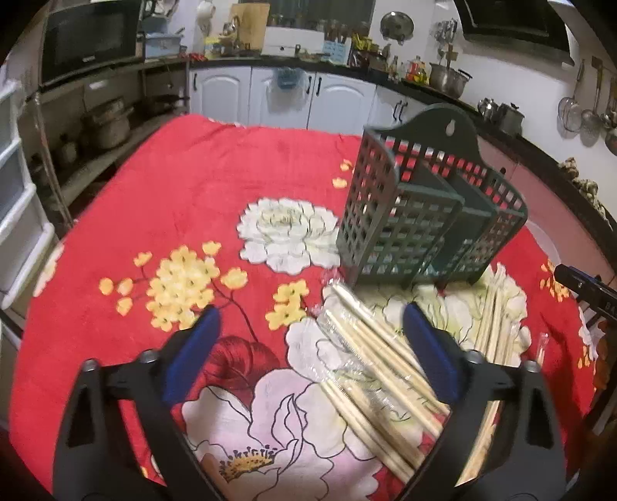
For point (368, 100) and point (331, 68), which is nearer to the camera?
point (331, 68)

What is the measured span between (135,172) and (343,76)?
1.435 meters

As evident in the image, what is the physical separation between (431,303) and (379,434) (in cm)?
12.9

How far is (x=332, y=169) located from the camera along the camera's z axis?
0.345 metres

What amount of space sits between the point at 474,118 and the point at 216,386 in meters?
0.845

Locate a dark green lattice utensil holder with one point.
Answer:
[428,216]

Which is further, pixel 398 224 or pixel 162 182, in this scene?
pixel 162 182

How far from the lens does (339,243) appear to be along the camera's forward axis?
9.21 inches

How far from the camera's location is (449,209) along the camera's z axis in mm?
149

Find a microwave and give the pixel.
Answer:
(90, 39)

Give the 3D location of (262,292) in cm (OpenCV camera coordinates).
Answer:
(-3.6, 3.8, 18.5)

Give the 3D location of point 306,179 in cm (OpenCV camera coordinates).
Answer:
(-0.2, -8.9, 31.4)

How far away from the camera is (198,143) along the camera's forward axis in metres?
0.366

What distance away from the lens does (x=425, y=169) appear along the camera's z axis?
18.4cm

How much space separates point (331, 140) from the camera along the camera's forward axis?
1.478 feet

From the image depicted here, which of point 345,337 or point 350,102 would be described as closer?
point 345,337

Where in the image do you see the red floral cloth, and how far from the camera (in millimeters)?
[193,184], 271 millimeters

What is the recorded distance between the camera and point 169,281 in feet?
0.576

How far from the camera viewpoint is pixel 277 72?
3.815 feet

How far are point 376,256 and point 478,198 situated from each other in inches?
4.43
